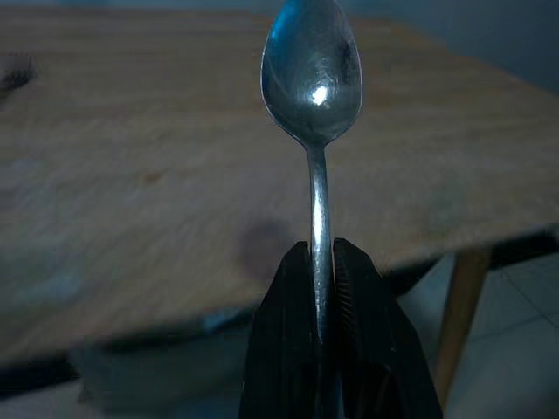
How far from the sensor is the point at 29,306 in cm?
19.2

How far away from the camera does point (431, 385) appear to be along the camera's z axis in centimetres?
6.2

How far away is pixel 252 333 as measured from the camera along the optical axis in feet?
0.231

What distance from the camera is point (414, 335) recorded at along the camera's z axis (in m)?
0.070

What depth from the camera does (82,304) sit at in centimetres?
19.7

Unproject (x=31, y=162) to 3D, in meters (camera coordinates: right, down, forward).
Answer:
(-0.202, -0.034, 0.284)

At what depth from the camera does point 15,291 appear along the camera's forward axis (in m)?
0.197

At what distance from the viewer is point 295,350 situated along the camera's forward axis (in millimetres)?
66

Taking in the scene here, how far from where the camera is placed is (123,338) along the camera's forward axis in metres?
0.186

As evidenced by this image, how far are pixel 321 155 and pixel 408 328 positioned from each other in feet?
0.236

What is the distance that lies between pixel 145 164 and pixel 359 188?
0.189m

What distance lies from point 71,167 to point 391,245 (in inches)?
10.40

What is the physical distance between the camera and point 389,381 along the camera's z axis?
0.062 meters

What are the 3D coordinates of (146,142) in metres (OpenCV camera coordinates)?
(-0.126, -0.059, 0.331)

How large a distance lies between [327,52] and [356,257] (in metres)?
0.077

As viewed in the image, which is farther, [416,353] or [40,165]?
[40,165]

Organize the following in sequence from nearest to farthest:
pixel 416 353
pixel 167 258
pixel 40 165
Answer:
1. pixel 416 353
2. pixel 167 258
3. pixel 40 165

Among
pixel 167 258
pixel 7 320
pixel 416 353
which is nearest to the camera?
pixel 416 353

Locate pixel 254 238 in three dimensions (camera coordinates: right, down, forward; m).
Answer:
(-0.019, 0.024, 0.254)

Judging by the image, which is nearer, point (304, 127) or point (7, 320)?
point (304, 127)

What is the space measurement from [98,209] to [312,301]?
0.226 meters

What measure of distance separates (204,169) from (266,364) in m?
0.260

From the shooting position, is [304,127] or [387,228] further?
[387,228]
